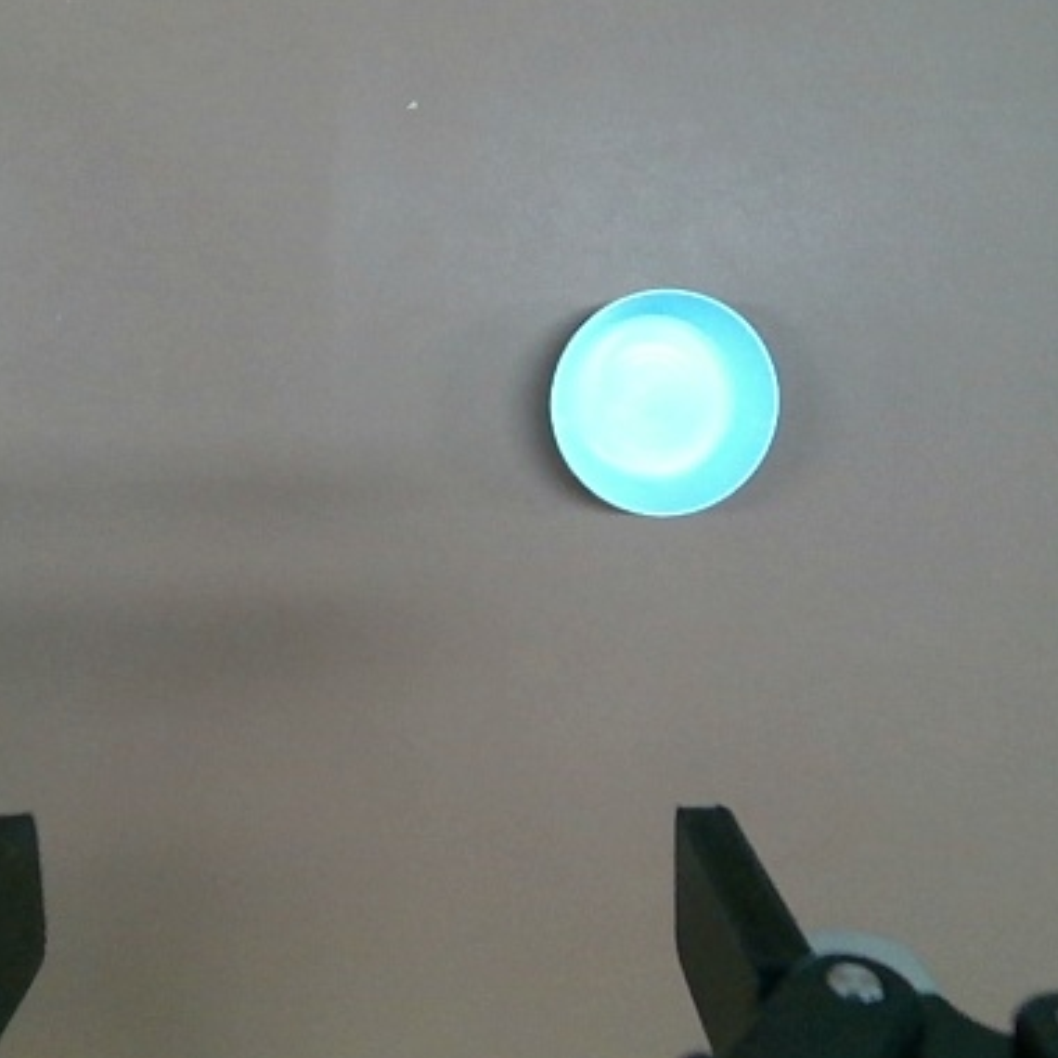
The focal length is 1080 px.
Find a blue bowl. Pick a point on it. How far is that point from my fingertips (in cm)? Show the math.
Where the fingertips would meet: at (359, 828), depth ≈ 16.4 cm
Blue bowl: at (664, 405), depth ≈ 60.9 cm
Ahead = object depth - fingertip depth = 60.9 - 16.4 = 44.5 cm
Right of the fingertips ≈ 14.3 cm
Down from the fingertips ≈ -7.7 cm
Straight-line distance = √(ahead² + right² + down²) = √(44.5² + 14.3² + (-7.7)²) = 47.4 cm
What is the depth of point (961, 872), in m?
0.633
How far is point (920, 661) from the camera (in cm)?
62.1
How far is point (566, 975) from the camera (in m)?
0.646
